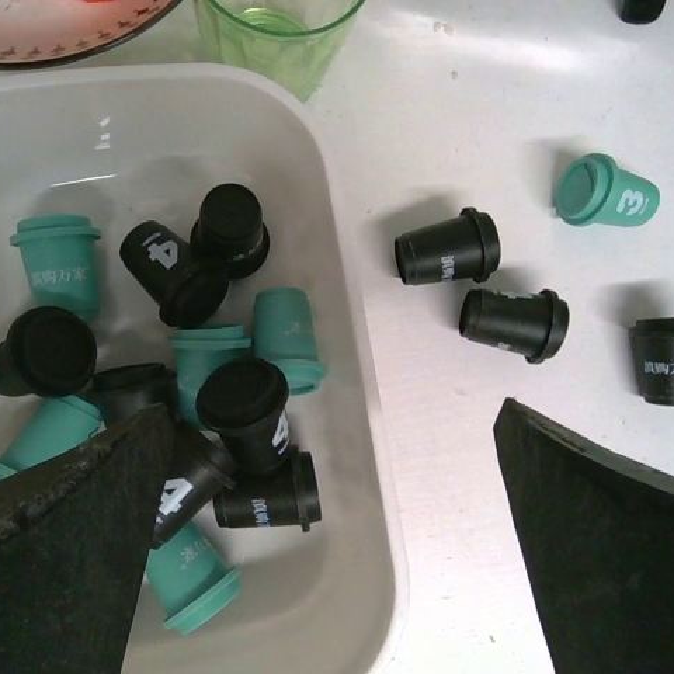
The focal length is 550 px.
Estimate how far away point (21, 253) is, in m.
0.23
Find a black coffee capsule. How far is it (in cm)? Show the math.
Location: (190, 284)
Opposite edges: (120, 247), (218, 308)
Apparent size = √((218 - 120)² + (308 - 247)²) = 115 px
Real size ≈ 4.9 cm
Depth = focal length × real size / apparent size = 550 × 4.9 / 115 = 23.4 cm
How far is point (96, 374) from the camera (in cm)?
22.9
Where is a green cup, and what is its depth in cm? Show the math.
Location: (596, 193)
Opposite edges: (606, 223), (608, 156)
Apparent size = √((608 - 606)² + (223 - 156)²) = 67 px
Real size ≈ 3.2 cm
Depth = focal length × real size / apparent size = 550 × 3.2 / 67 = 26.3 cm
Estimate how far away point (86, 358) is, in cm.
21.9
